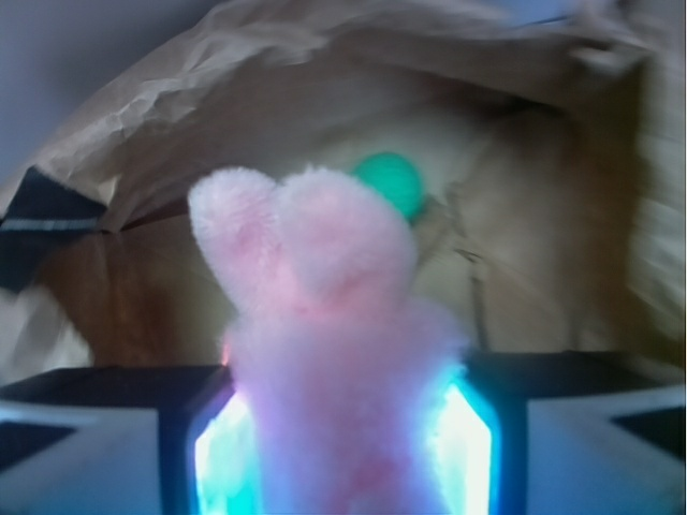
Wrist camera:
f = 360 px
closer one (the spot at [477, 231], the spot at [596, 108]): spot at [596, 108]
farther from lens, the spot at [651, 312] or the spot at [122, 109]: spot at [651, 312]
estimated depth of the spot at [41, 348] (centimetres): 10.2
viewer distance to the spot at [150, 263] (centimetres): 20.4
the spot at [301, 94] depth from viewpoint (centimetres): 17.1
3D dist the spot at [150, 263] to the spot at [651, 312] (centimetres): 23.6
